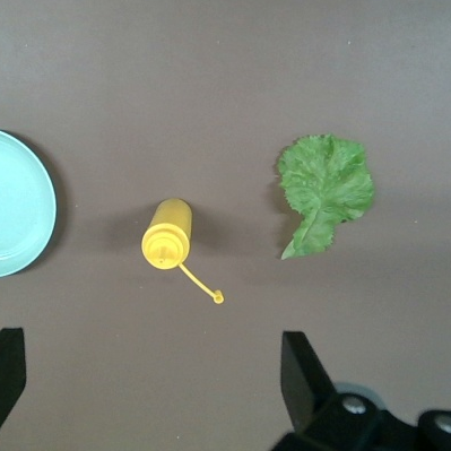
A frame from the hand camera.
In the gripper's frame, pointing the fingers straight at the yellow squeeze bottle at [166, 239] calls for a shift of 0.5 centimetres left and 2.6 centimetres down.
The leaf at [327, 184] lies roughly 43.2 centimetres from the fingertips.
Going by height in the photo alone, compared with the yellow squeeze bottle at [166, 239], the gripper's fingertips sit lower.
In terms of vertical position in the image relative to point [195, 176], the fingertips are further down.
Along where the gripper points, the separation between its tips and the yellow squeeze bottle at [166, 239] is 26.0 centimetres.
